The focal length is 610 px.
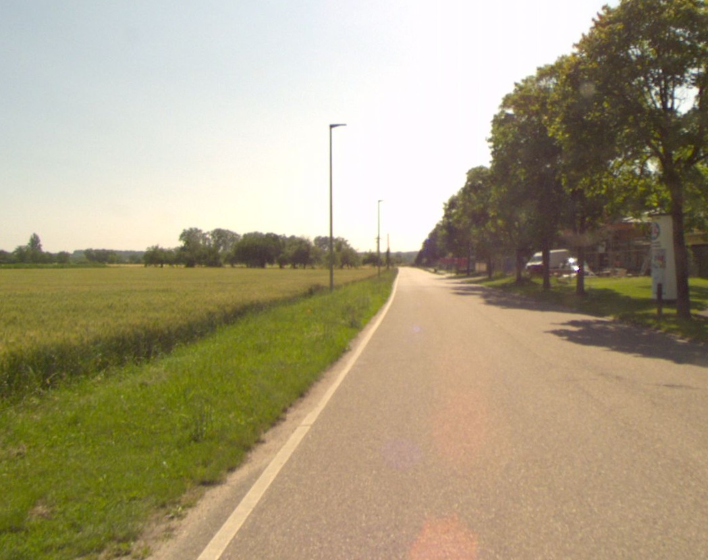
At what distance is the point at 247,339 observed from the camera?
1237cm

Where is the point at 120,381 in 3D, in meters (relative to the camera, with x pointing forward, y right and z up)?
(9.30, -3.25, -1.45)

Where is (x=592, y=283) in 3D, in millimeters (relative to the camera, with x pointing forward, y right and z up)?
(39278, 16123, -230)

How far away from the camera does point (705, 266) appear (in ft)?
150

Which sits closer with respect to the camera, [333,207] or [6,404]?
[6,404]

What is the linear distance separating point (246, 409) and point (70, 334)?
177 inches

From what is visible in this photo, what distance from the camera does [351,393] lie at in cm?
814

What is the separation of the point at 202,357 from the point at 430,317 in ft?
29.5

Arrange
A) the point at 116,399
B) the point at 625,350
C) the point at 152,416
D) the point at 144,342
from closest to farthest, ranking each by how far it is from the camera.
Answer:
the point at 152,416
the point at 116,399
the point at 144,342
the point at 625,350

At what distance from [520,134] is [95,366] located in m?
22.3

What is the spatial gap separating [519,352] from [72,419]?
725 cm

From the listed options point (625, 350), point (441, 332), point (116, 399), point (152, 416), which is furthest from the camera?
point (441, 332)

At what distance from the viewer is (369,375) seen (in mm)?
9392

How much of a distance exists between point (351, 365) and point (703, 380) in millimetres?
5403

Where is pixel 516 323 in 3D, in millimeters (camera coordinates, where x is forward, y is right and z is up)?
(15973, 4421, -1163)

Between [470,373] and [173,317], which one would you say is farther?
[173,317]

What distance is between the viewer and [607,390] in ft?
25.2

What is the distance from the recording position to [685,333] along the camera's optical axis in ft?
43.8

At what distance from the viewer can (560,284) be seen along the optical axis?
38.9 meters

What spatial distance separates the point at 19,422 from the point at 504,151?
81.0ft

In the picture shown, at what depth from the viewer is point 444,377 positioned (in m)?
8.79

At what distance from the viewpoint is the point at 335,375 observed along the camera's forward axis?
30.9ft

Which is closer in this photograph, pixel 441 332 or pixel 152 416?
pixel 152 416
